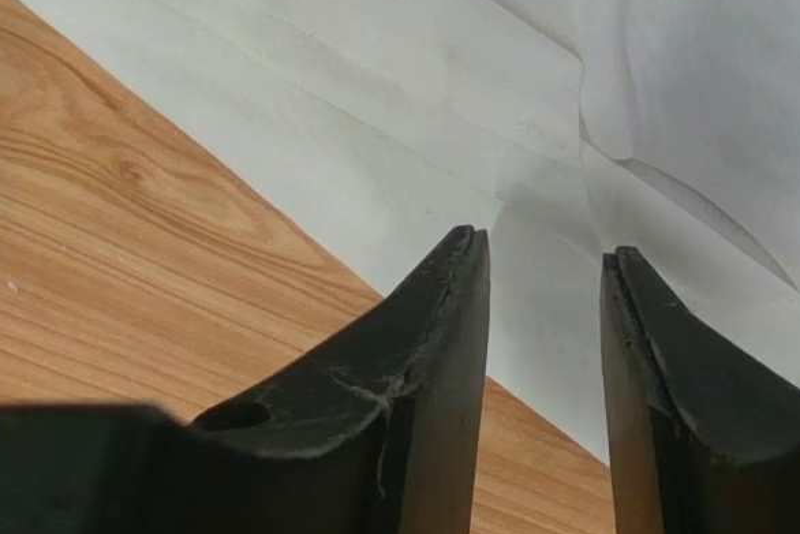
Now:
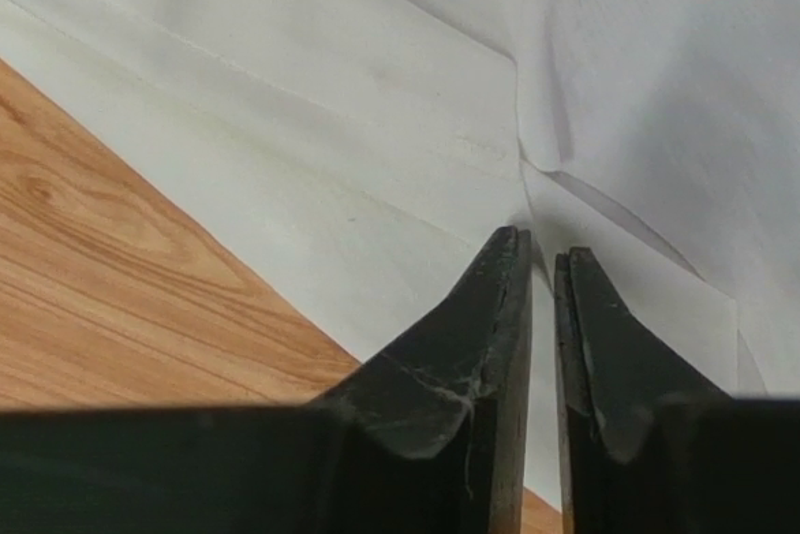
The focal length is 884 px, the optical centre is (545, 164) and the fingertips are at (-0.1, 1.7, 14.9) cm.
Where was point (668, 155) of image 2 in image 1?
[740, 140]
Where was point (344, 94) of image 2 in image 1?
[419, 78]
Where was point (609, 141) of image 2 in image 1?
[680, 127]
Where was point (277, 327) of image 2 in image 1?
[354, 302]
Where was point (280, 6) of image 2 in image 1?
out of view
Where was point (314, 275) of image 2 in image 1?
[389, 252]
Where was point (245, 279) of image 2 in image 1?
[322, 256]
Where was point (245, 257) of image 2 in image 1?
[316, 236]
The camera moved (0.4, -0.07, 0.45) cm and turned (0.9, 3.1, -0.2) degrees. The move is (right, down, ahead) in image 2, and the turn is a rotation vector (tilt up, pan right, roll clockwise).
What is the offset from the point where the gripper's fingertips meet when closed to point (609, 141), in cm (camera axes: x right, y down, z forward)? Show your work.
Same point in image 1: (680, 127)
Lens distortion: small
Corrected for the turn = (680, 127) rotated by (-0.9, -3.1, 0.2) degrees = (631, 141)
Disparity in x = 631 − 609 = 22 px
Pixels from centre = 631 − 545 = 86 px
Depth = (focal length × move right − pixels from centre × move ahead) / disparity = (884 × 0.4 − 86 × 0.45) / 22 = (353.6 − 38.7) / 22 = 314.9 / 22 = 14.3 cm
Right of the camera = (x − centre x) × depth / focal length = (609 − 545) × 14.3 / 884 = 1.0 cm
Down from the camera = (y − centre y) × depth / focal length = (141 − 164) × 14.3 / 884 = -0.4 cm
Offset = (right, down, depth) − fingertips = (1.0, -0.4, 14.3) − (-0.1, 1.7, 14.9) = (1.1, -2.1, -0.6) cm
If I closed now, would that point be between the fingertips? no
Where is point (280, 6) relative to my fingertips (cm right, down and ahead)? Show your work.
Same point in image 1: out of view, so can't triangulate
Estimated depth ≈ 14.9 cm
Right of the camera = (x − centre x) × depth / focal length = (280 − 545) × 14.9 / 884 = -4.5 cm
Down from the camera = (y − centre y) × depth / focal length = (6 − 164) × 14.9 / 884 = -2.7 cm
Offset = (right, down, depth) − fingertips = (-4.5, -2.7, 14.9) − (-0.1, 1.7, 14.9) = (-4.4, -4.4, 0.0) cm
If I closed now, would that point be between the fingertips? no
